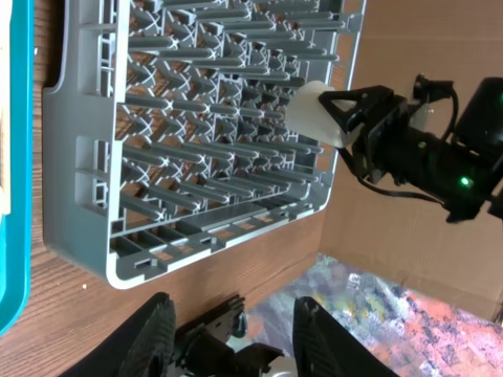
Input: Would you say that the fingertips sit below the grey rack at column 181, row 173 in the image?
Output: Yes
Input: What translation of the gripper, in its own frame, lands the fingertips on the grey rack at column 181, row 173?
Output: Left by 0.069 m; down by 0.103 m; forward by 0.334 m
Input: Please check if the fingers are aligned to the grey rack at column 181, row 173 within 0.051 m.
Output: No
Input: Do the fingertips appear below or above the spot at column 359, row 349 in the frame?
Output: Above
